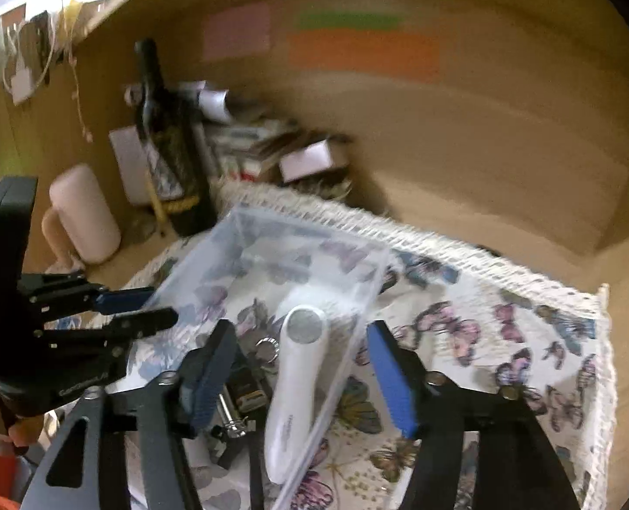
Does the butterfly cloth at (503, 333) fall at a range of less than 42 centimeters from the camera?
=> yes
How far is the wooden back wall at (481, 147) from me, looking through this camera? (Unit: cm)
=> 27.6 centimeters.
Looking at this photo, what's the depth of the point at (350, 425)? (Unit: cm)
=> Its depth is about 18.0 centimeters.
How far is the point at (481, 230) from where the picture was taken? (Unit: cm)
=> The point at (481, 230) sits about 34.2 centimeters away.
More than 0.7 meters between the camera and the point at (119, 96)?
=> no
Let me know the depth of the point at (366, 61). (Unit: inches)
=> The camera is 10.8 inches from the point at (366, 61).
